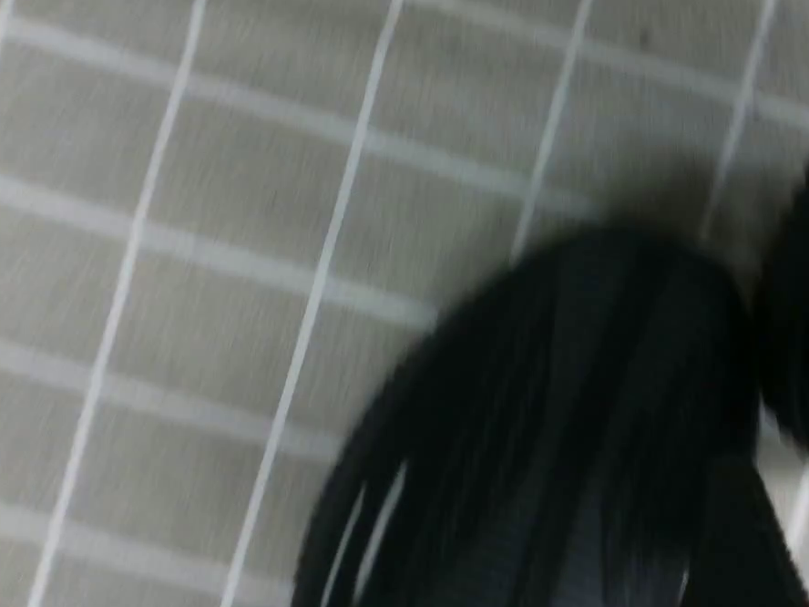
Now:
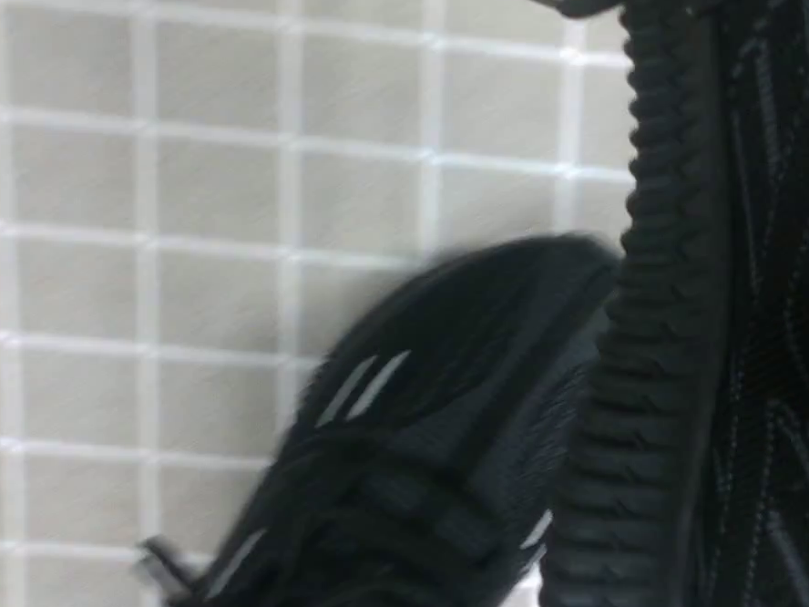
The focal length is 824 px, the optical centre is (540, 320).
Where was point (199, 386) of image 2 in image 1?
out of view
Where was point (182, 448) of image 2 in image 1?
out of view
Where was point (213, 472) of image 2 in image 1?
out of view
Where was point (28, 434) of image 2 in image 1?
out of view
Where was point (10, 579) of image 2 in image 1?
out of view
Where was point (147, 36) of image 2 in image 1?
[324, 265]
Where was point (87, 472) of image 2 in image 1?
out of view
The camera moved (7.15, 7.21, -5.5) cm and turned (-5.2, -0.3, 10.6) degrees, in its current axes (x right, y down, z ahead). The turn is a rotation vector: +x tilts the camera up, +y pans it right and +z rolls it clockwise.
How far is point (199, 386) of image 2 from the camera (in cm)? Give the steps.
In image 1: out of view, so can't triangulate
Depth by eye ≈ 30.2 cm
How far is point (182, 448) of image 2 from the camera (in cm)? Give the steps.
In image 1: out of view, so can't triangulate
Depth by eye ≈ 30.6 cm
